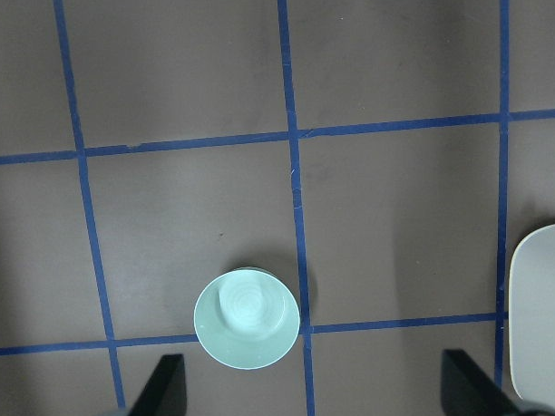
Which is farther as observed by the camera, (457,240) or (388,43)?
(457,240)

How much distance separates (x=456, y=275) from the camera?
50.1 centimetres

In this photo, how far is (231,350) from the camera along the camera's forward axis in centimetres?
49.1

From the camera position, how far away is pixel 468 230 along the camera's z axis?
1.610 feet

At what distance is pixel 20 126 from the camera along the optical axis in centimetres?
47.7

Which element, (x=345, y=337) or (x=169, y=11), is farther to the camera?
(x=345, y=337)

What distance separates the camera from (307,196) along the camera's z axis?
48.6 cm

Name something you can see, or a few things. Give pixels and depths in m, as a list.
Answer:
- mint-green bowl [247,318]: 0.511 m

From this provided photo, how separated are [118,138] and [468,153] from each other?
1.299 ft

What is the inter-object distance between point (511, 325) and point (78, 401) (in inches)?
21.44

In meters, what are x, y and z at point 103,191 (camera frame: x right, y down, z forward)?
(-0.201, -0.019, 0.488)

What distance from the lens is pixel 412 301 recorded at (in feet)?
1.664

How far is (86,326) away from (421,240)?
0.416m

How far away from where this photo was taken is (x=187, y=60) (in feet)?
1.512

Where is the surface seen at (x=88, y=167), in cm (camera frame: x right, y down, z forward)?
(-21.7, -4.7, 48.4)

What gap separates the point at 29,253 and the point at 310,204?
1.112ft

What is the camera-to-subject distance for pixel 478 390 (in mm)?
118

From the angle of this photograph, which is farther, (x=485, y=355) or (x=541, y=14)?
(x=485, y=355)
